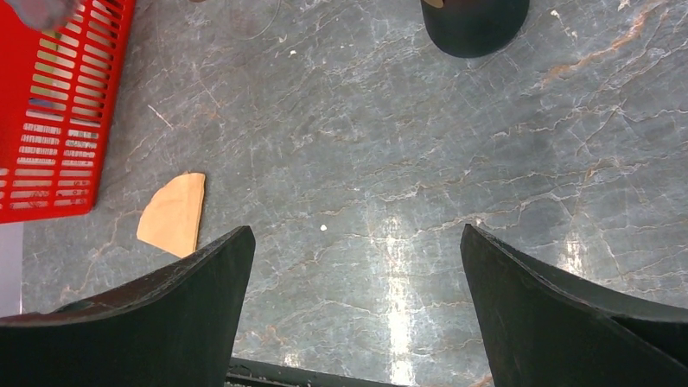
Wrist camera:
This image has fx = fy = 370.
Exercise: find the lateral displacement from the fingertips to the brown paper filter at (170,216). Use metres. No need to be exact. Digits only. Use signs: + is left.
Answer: 0.25
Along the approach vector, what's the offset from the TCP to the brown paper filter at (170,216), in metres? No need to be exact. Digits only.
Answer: 0.21
